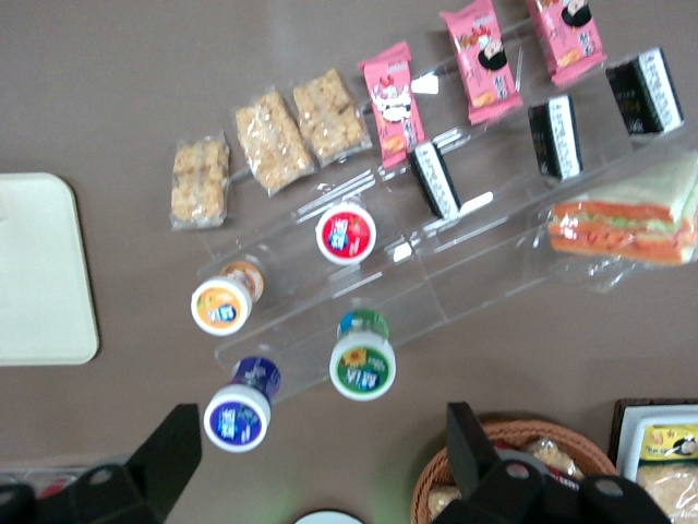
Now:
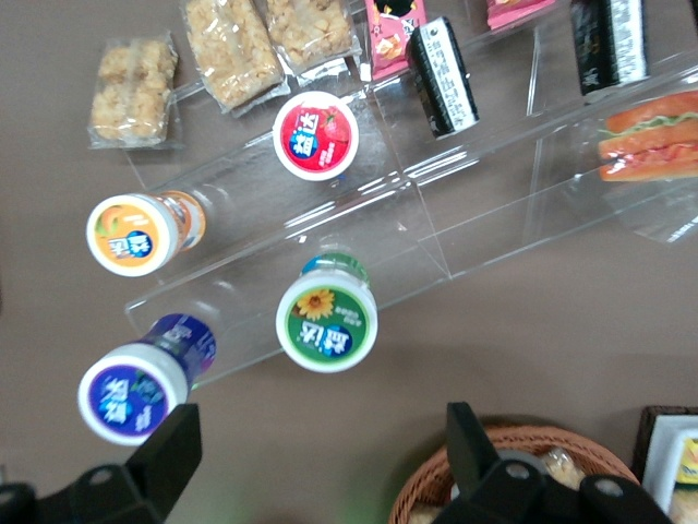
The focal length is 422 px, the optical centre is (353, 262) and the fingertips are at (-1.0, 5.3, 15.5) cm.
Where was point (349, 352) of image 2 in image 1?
[378, 385]
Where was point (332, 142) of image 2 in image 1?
[357, 237]
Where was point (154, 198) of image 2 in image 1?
[230, 275]
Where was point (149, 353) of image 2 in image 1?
[246, 391]
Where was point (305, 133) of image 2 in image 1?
[339, 234]
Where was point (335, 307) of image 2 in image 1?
[368, 358]
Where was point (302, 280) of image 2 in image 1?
[344, 340]
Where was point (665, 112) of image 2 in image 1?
[586, 211]
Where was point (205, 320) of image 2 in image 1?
[273, 360]
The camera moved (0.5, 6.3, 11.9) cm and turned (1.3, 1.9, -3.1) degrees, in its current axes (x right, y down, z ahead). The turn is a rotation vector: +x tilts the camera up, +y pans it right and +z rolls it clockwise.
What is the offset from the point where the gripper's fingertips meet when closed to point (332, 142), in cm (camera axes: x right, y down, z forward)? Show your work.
Same point in image 1: (357, 237)
Lens distortion: small
Corrected for the turn = (357, 237) rotated by (-1.3, -1.9, 3.1) degrees = (344, 246)
Shift in y = 246 - 142 = 104 px
Pixels from centre = 246 - 262 = -16 px
Depth = (focal length · move down - pixels from centre · move ahead) / shift = (422 · 6.3 - (-16) · 11.9) / 104 = (2658.6 - (-190.4)) / 104 = 2849 / 104 = 27.4 cm
Right of the camera = (x - centre x) · depth / focal length = (332 - 353) · 27.4 / 422 = -1.4 cm
Down from the camera = (y - centre y) · depth / focal length = (142 - 262) · 27.4 / 422 = -7.8 cm
From the fingertips = (right, down, depth) - fingertips = (-1.4, -7.8, 27.4) - (-1.0, 5.3, 15.5) = (-0.4, -13.1, 11.9) cm
Is that point where the fingertips would close? no
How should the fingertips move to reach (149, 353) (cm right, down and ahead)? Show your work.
Same point in image 1: (246, 391)
Lens distortion: small
Corrected for the turn = (246, 391) rotated by (-1.3, -1.9, 3.1) degrees = (223, 396)
Shift in x = 223 - 149 = 74 px
Pixels from centre = 223 - 353 = -130 px
Depth = (focal length · move right - pixels from centre · move ahead) / shift = (422 · 0.5 - (-130) · 11.9) / 74 = (211 - (-1547)) / 74 = 1758 / 74 = 23.8 cm
Right of the camera = (x - centre x) · depth / focal length = (149 - 353) · 23.8 / 422 = -11.5 cm
Down from the camera = (y - centre y) · depth / focal length = (353 - 262) · 23.8 / 422 = 5.1 cm
From the fingertips = (right, down, depth) - fingertips = (-11.5, 5.1, 23.8) - (-1.0, 5.3, 15.5) = (-10.5, -0.2, 8.3) cm
Is that point where the fingertips would close? no
